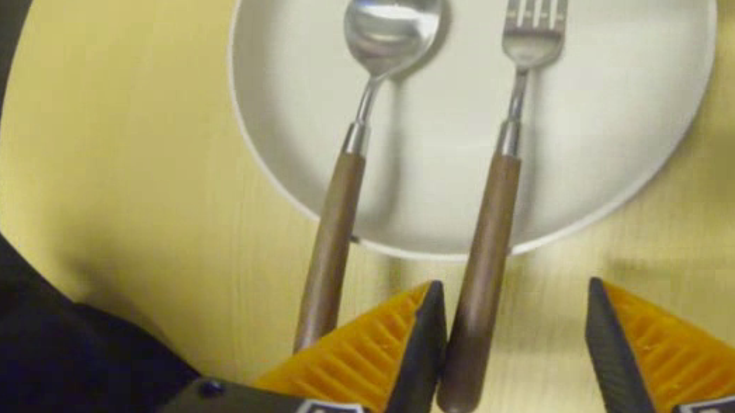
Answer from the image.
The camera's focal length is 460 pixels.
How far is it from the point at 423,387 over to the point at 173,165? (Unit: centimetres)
20.4 centimeters

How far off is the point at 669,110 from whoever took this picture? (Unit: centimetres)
12.7 centimeters

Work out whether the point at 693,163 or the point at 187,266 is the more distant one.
the point at 187,266

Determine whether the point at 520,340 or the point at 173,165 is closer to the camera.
the point at 520,340

